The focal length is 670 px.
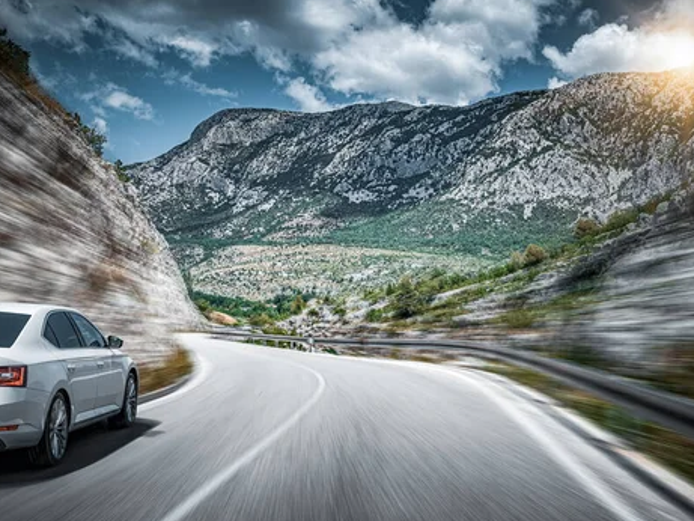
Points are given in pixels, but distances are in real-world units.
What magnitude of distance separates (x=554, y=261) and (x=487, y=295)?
4690 mm

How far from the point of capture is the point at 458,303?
38275 mm

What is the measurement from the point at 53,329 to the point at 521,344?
61.6 ft

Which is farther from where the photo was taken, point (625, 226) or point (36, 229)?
point (625, 226)

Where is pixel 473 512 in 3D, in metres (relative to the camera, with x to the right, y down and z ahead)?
(0.88, 1.75, 4.65)

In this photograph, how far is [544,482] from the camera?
555 centimetres

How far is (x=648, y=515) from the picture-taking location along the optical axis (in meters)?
4.50

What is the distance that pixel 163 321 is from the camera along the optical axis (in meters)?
18.8

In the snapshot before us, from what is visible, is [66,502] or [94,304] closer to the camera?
[66,502]

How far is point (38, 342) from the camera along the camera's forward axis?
20.3 ft

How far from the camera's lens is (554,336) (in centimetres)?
2110

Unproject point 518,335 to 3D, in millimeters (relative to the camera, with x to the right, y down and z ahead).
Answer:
(6377, 2770, 24916)

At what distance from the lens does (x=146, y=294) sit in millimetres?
18623

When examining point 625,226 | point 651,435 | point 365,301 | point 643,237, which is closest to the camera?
point 651,435

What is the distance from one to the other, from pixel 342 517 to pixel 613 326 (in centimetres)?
1346

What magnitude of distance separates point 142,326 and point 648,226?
16589 millimetres

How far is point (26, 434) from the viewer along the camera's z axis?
5.64 m

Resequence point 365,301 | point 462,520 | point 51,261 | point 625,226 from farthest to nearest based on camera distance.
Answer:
1. point 365,301
2. point 625,226
3. point 51,261
4. point 462,520

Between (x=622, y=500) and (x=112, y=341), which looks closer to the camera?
(x=622, y=500)

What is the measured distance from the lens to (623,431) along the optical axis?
26.9 feet

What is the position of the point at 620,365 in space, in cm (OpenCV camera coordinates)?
(581, 222, 1423)

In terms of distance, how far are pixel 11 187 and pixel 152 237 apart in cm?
1954

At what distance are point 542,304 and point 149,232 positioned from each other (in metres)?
18.2
